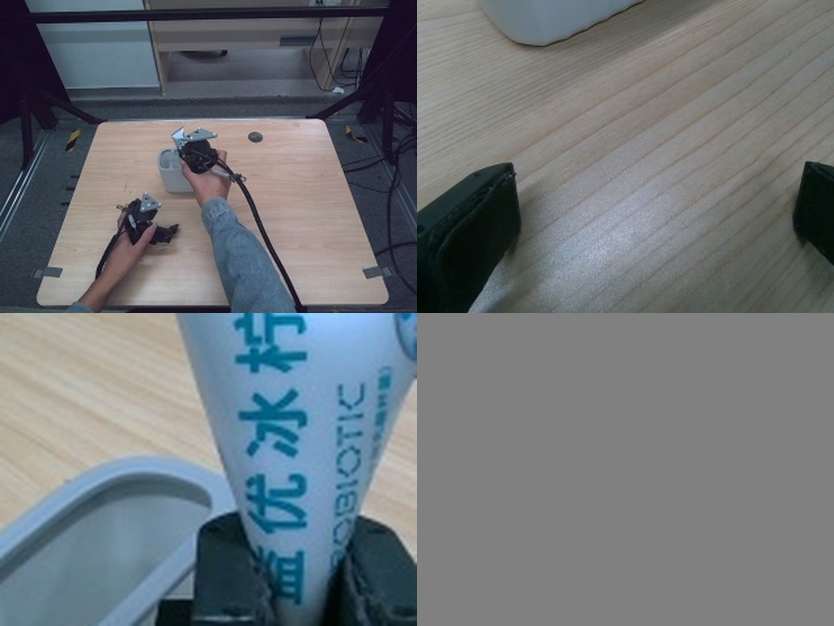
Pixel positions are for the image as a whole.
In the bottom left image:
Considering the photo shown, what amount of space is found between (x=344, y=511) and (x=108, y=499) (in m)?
0.09

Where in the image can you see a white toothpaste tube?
(305, 332)

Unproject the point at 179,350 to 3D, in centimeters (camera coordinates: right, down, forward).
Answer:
(-1.6, -7.2, 40.6)

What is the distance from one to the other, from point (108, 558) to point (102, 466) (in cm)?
2.7

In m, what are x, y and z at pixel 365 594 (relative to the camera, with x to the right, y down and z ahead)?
(0.020, 0.016, 0.081)

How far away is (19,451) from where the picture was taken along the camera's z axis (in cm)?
34.2

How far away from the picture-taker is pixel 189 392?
1.232ft

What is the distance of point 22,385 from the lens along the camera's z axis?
0.38m

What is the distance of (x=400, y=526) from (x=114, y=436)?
15.4cm

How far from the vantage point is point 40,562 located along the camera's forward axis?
0.16 metres

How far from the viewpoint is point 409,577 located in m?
0.08

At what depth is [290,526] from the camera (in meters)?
0.08

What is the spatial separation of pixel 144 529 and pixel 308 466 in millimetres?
99

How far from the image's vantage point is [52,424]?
356 mm

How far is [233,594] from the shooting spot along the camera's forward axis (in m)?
0.08
